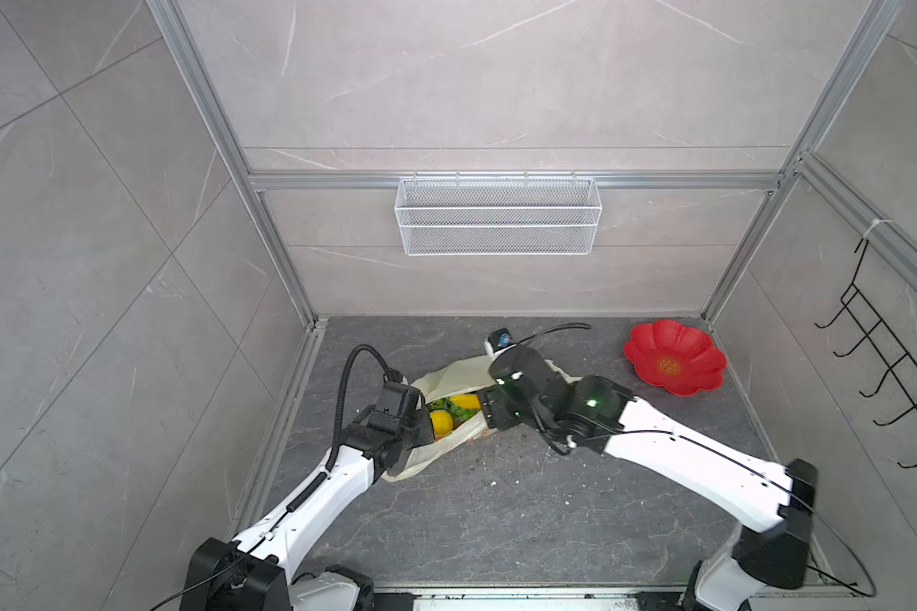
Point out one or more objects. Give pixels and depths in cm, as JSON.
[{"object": "red flower-shaped plate", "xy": [670, 354], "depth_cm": 114.5}, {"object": "white wire mesh basket", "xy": [430, 222], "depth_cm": 95.5}, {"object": "aluminium frame rail", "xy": [197, 72], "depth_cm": 76.6}, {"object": "black wire hook rack", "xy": [891, 356], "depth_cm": 72.2}]
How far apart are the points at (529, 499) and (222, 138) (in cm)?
97.2
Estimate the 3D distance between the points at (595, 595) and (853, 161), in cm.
95.3
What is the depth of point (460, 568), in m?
0.81
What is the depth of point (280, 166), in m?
0.92
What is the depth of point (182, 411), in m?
0.77
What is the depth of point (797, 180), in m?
0.92
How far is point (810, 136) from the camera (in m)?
0.86
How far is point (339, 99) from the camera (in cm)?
81.7
